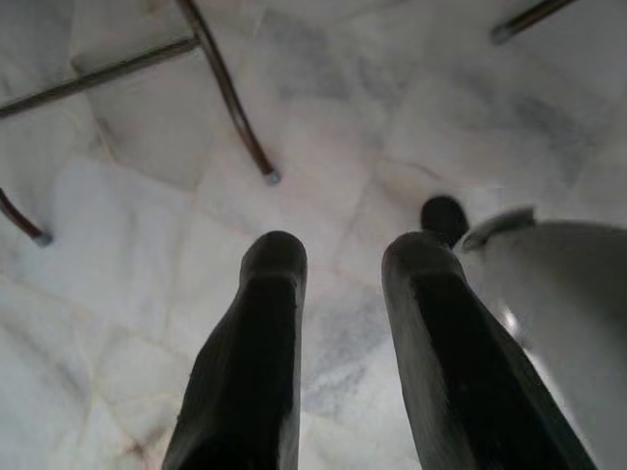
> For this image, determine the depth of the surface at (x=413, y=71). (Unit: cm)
59.3 centimetres
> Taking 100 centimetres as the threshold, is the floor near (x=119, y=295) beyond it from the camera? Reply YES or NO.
NO
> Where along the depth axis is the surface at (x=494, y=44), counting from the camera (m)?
0.573 metres
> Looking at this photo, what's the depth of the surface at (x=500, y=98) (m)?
0.577 metres
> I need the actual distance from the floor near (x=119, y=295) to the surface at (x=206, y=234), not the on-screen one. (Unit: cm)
19.9 centimetres
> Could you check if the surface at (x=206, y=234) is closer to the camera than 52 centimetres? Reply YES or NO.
NO
